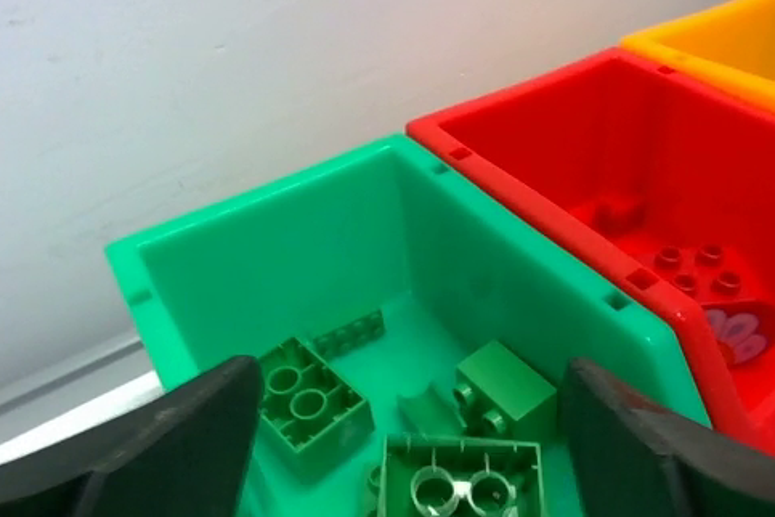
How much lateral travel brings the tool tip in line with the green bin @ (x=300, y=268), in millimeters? 46 millimeters to the left
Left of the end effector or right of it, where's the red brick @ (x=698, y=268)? right
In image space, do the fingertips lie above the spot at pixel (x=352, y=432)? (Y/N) Y
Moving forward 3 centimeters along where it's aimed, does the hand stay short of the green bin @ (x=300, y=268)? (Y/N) Y
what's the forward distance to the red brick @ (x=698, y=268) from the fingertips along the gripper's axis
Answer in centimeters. 7.7 centimeters
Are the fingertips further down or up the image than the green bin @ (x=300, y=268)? down
